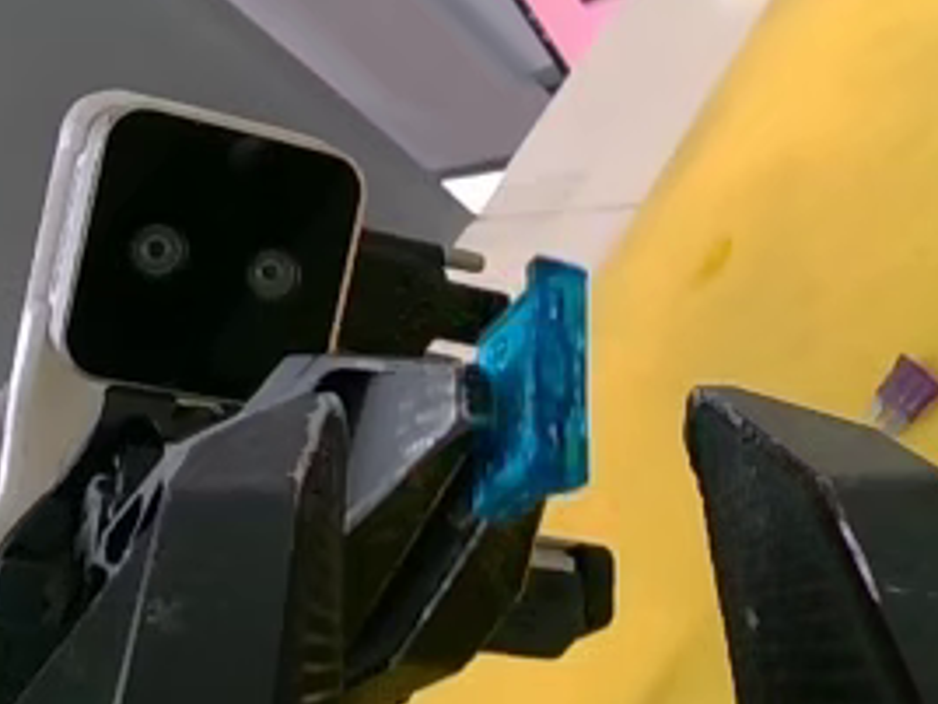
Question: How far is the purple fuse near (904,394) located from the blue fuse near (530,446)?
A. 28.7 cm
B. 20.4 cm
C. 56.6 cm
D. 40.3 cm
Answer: A

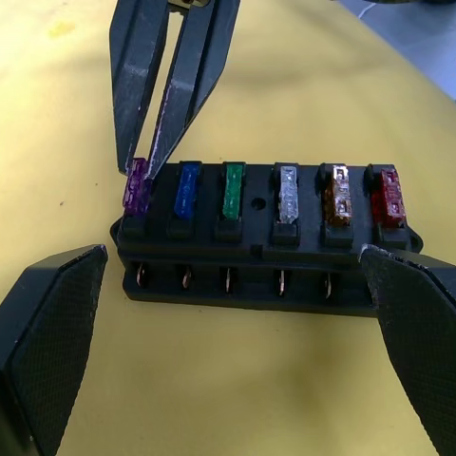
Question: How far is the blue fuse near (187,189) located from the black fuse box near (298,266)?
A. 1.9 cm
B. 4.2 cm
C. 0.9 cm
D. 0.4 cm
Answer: B

